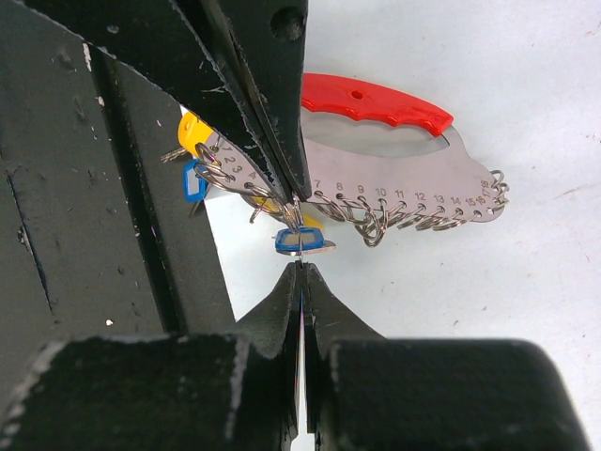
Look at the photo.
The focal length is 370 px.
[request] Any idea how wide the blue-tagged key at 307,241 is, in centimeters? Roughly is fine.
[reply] ~1 cm.
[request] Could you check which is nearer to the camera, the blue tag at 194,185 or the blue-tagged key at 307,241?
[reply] The blue-tagged key.
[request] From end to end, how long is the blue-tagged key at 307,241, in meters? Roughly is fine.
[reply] ~0.02 m.
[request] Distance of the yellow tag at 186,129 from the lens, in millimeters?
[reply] ~206 mm.
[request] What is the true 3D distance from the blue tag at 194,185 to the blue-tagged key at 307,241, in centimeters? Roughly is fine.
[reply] ~9 cm.
